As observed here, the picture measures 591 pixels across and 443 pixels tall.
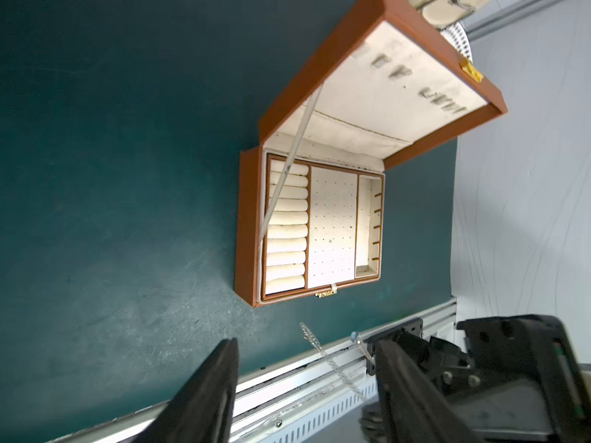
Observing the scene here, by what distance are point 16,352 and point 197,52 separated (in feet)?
1.038

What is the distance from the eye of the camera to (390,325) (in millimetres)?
533

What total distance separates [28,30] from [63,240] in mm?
167

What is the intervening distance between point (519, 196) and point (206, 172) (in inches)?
29.13

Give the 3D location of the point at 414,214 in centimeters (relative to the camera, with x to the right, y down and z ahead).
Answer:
(27.8, -1.6, 56.3)

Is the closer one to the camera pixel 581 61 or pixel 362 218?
pixel 362 218

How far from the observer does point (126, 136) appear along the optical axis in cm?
25.6

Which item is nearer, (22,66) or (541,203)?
(22,66)

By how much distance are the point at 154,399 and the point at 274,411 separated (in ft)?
0.558

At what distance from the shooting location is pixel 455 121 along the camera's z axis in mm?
304

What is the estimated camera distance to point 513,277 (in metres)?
0.603

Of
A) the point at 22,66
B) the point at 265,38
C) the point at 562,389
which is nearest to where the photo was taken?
the point at 562,389

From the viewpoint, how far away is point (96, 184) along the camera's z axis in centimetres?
24.7

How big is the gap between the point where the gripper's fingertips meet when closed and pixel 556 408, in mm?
113

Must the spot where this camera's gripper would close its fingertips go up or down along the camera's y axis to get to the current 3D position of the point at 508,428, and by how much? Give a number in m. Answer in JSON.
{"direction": "down", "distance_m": 0.036}

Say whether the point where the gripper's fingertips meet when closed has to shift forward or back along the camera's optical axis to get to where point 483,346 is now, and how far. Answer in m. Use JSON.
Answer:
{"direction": "forward", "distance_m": 0.040}

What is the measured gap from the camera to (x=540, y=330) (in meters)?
0.118

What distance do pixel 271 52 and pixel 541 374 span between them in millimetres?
391

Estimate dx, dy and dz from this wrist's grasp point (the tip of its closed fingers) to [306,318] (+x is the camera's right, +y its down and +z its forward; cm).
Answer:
(1.4, 9.7, 30.5)

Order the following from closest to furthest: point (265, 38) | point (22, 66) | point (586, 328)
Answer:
1. point (22, 66)
2. point (265, 38)
3. point (586, 328)

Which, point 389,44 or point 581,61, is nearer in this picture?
point 389,44

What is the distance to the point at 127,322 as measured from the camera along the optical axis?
26.9 cm

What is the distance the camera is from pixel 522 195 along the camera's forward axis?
593 mm

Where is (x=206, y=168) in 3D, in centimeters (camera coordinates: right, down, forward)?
(-10.5, -6.0, 30.1)

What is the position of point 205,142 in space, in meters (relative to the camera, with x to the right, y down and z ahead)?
(-0.105, -0.088, 0.297)

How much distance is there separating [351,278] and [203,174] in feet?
0.788

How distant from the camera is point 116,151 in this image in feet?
0.831
